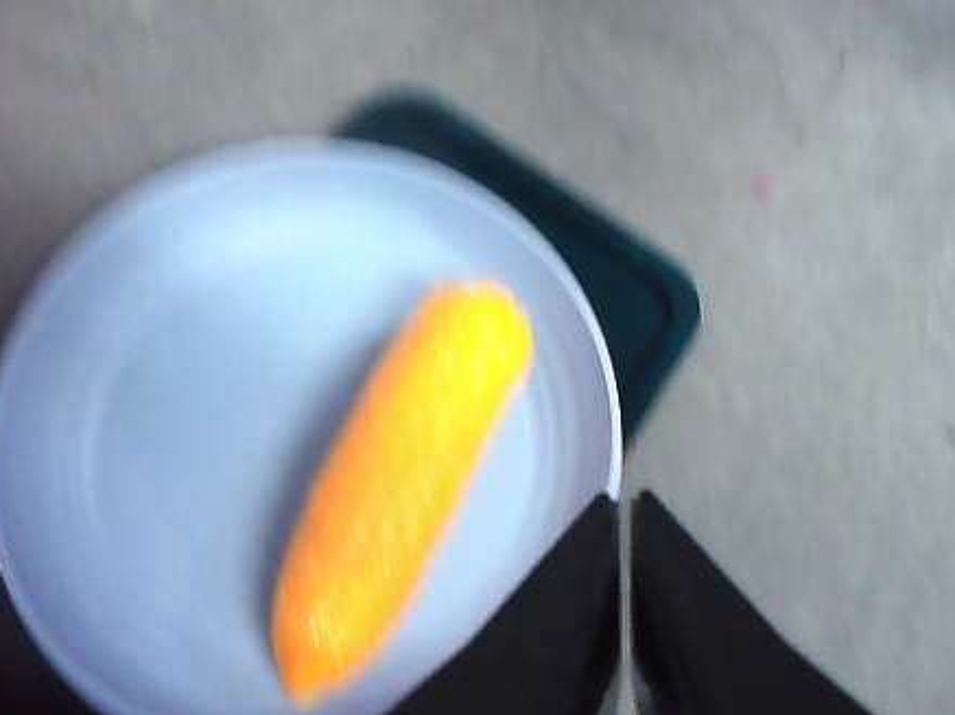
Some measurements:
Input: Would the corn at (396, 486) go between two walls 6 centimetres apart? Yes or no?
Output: Yes.
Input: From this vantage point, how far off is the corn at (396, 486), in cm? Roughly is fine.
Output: 32 centimetres.
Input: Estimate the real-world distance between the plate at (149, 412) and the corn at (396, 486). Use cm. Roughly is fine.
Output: 9 centimetres.
